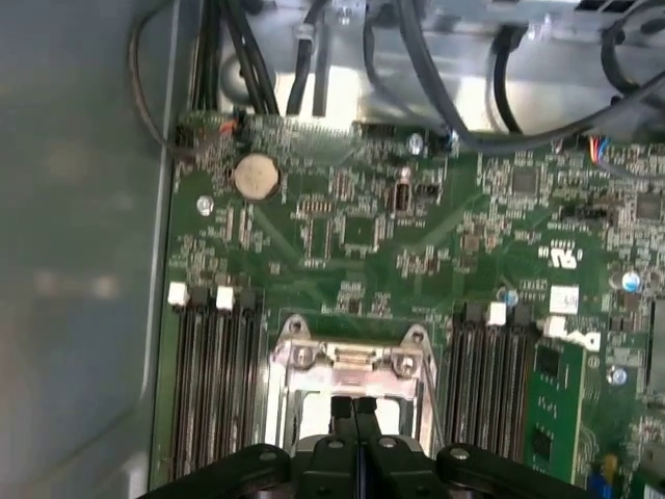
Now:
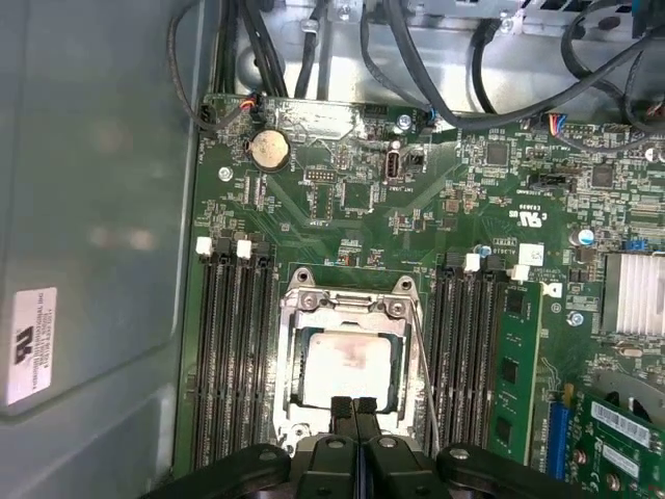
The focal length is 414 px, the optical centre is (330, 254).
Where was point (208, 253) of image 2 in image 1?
[182, 303]
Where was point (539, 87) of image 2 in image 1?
[572, 102]
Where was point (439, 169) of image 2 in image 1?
[455, 200]
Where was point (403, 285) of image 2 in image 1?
[414, 336]
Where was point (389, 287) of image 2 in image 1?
[397, 339]
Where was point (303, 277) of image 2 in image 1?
[297, 327]
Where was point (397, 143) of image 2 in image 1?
[407, 170]
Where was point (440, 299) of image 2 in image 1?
[457, 354]
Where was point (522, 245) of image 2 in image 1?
[553, 289]
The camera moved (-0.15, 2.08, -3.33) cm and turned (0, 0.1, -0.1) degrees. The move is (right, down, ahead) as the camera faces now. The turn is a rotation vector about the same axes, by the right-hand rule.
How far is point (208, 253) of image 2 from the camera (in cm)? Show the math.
Same point in image 1: (182, 303)
Lens distortion: small
With the camera's turn undone = (182, 303) rotated by (0, -0.1, 0.1) degrees = (181, 303)
Shift in y = 303 - 253 = 50 px
Pixels from centre = 303 - 254 = 49 px
Depth = (focal length * move down - pixels from centre * move ahead) / shift = (414 * 2.08 - 49 * (-3.33)) / 50 = (861.12 - (-163.17)) / 50 = 1024.29 / 50 = 20.5 cm
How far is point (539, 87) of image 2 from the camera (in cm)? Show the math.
Same point in image 1: (572, 102)
Lens distortion: small
With the camera's turn undone = (572, 102) rotated by (0, -0.1, 0.1) degrees = (571, 103)
Shift in x = 571 - 539 = 32 px
Pixels from centre = 571 - 330 = 241 px
Depth = (focal length * move right - pixels from centre * move ahead) / shift = (414 * (-0.15) - 241 * (-3.33)) / 32 = (-62.1 - (-802.53)) / 32 = 740.43 / 32 = 23.1 cm
